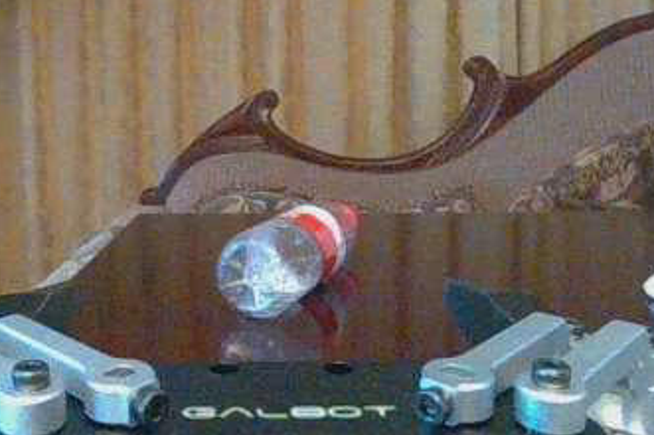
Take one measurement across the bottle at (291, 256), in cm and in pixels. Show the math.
True size ≈ 6.1 cm
Edge pixels: (266, 222), (313, 286)
Size in pixels = √((313 - 266)² + (286 - 222)²) = 79 px
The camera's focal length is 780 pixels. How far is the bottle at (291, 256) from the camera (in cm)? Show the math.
Distance = focal length × true size / size in pixels = 780 × 6.1 / 79 = 60.2 cm
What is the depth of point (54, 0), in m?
2.67
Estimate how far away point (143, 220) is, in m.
0.90
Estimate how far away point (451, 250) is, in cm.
73.2
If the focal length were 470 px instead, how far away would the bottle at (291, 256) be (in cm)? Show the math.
Distance = focal length × true size / size in pixels = 470 × 6.1 / 79 = 36.3 cm
